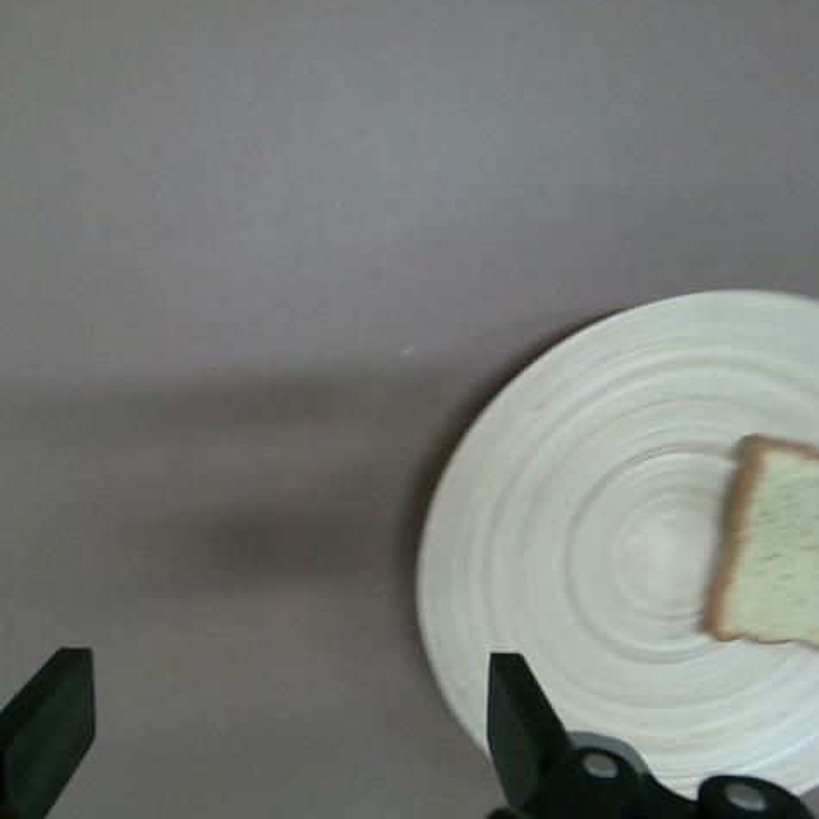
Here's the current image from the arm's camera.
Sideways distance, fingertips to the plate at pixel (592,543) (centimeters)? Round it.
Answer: Right: 15 cm
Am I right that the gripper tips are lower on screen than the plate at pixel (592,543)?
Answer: Yes
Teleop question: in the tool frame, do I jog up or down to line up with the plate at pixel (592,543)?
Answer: Down
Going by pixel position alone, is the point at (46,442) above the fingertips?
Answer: Yes
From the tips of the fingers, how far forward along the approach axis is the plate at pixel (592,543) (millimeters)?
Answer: 206 mm
